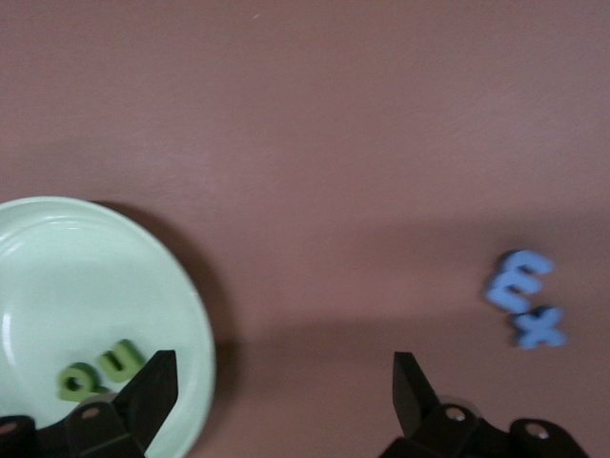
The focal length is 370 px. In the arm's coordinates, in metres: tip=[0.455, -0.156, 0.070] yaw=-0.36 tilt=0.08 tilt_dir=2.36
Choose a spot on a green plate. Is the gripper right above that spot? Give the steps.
Green plate: pixel (90, 281)
Spot straight below the gripper: (300, 322)
Offset right in the image ~ -0.141 m
Offset up in the image ~ 0.027 m
Image right, in the arm's axes = (cos(yaw), sin(yaw)) = (cos(-0.36), sin(-0.36)) = (0.936, -0.352)
Image up, in the arm's axes = (-sin(yaw), cos(yaw)) = (0.352, 0.936)
Move = offset right * image right + offset up * image up = -0.141 * (0.936, -0.352) + 0.027 * (0.352, 0.936) = (-0.122, 0.075) m
Target = tip + move = (0.455, -0.156) + (-0.122, 0.075) = (0.333, -0.081) m
Length of the move = sqrt((-0.122)**2 + 0.075**2) = 0.143 m
Lined up (within 0.02 m)? 0.143 >= 0.02, so no
